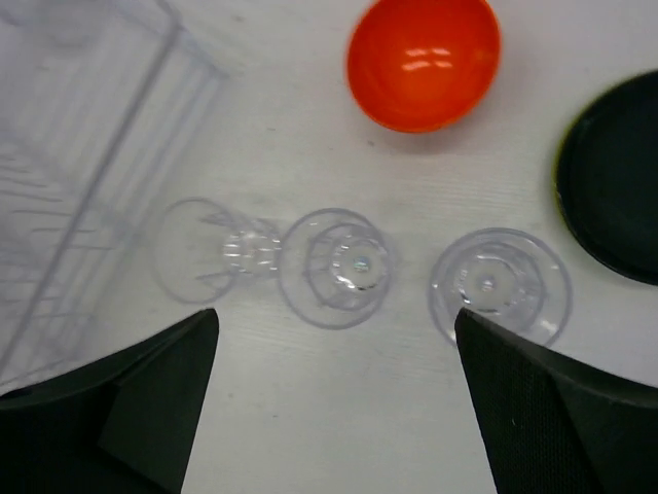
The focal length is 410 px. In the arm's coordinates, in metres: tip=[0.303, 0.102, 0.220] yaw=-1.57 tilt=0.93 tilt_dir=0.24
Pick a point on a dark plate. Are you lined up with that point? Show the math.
Dark plate: pixel (617, 185)
Where the gripper would land if lowered straight down: (409, 277)
Error right in the picture ≈ 0.150 m
Error up in the picture ≈ 0.069 m
Picture right, in the arm's axes = (cos(yaw), sin(yaw)) = (cos(-1.57), sin(-1.57)) = (0.001, -1.000)
Picture up, in the arm's axes = (-sin(yaw), cos(yaw)) = (1.000, 0.001)
Move = error right * picture right + error up * picture up = 0.150 * (0.001, -1.000) + 0.069 * (1.000, 0.001) = (0.069, -0.150) m
Goal = tip + move = (0.303, 0.102) + (0.069, -0.150) = (0.372, -0.048) m
Distance to move = sqrt(0.069^2 + (-0.150)^2) = 0.165 m
Lined up (within 0.02 m)? 0.165 >= 0.02, so no
